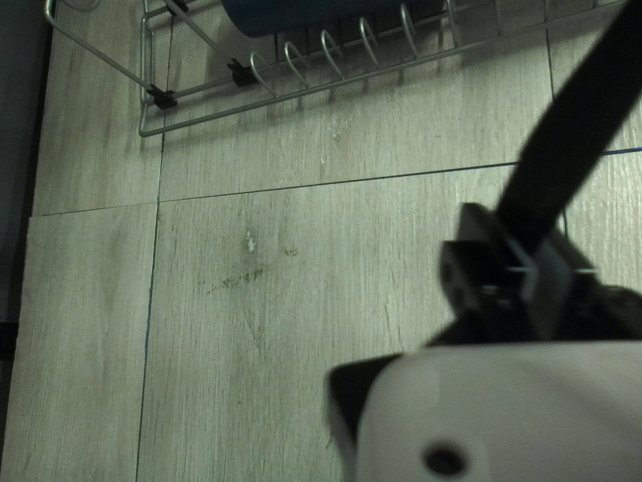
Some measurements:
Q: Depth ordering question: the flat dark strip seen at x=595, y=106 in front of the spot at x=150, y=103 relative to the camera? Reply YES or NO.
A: YES
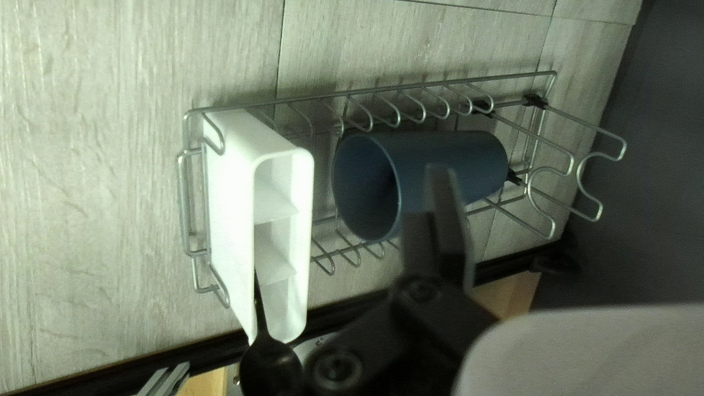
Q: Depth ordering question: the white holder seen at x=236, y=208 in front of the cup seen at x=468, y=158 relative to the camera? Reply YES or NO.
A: YES
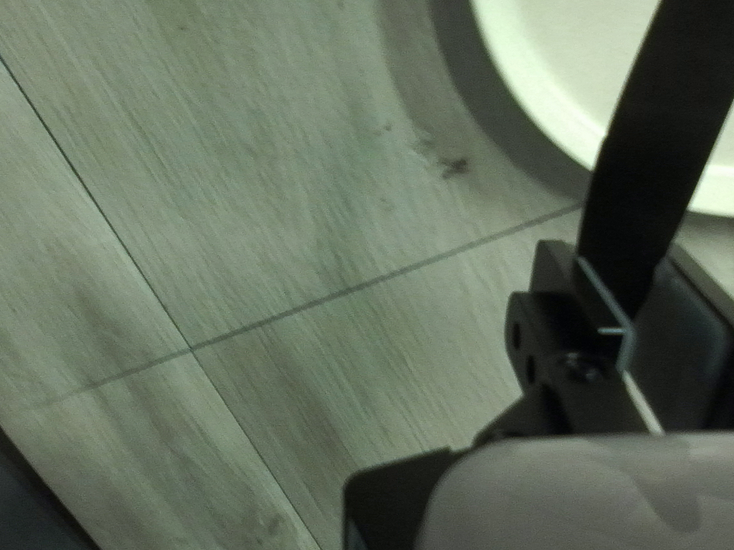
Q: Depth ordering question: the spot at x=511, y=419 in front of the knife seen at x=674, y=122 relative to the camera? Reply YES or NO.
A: YES
